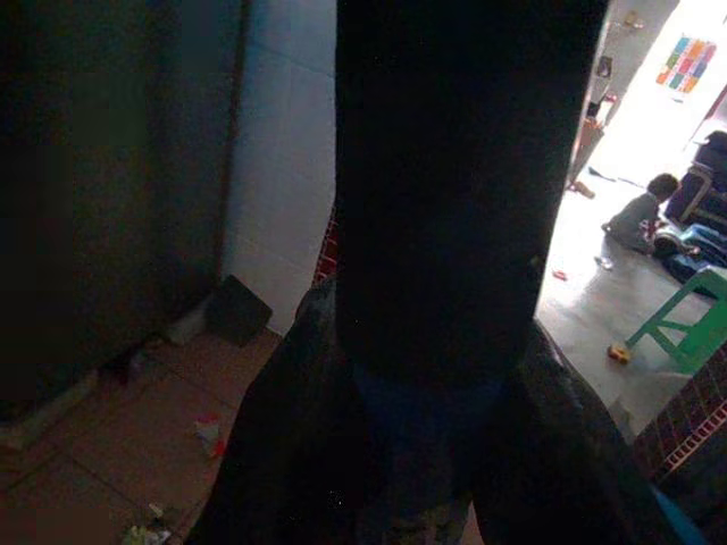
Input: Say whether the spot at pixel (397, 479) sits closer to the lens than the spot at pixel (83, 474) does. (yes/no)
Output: yes
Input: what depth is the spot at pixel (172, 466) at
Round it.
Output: roughly 92 centimeters
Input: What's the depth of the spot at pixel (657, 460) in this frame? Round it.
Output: roughly 105 centimeters
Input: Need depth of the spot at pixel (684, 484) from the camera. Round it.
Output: roughly 100 centimeters
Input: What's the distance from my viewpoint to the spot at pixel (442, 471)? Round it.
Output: roughly 7 centimeters
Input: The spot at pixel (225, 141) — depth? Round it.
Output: roughly 105 centimeters
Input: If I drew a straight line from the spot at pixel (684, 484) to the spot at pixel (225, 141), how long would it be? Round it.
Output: roughly 128 centimeters
